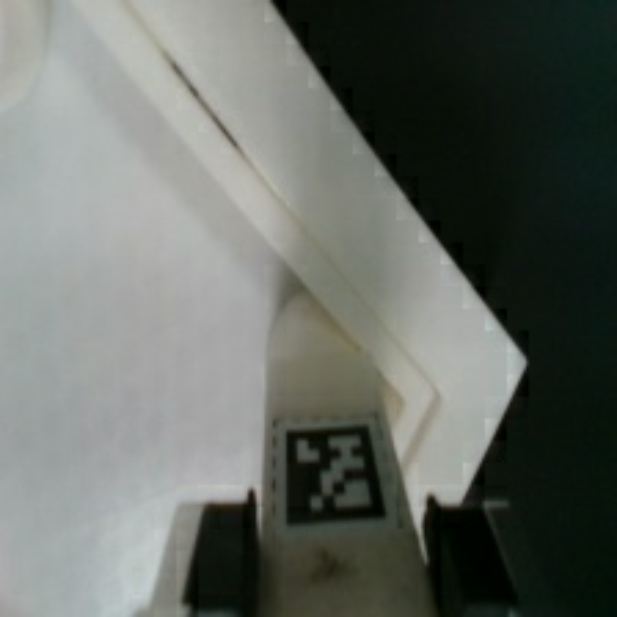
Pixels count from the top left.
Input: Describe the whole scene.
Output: A white panel with a raised border fills much of the view, and its corner points to the right against a very dark background. A pale tapered piece with a black and white square marker rests against the inside of the border near that corner. Dark gripper fingertips sit on either side of the piece at the bottom of the view.
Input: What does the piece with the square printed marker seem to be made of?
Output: It seems to be made of pale plastic.
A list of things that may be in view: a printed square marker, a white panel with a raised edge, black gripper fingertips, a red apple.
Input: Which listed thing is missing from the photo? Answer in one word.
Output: Apple
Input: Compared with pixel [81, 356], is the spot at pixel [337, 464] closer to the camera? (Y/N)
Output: Y
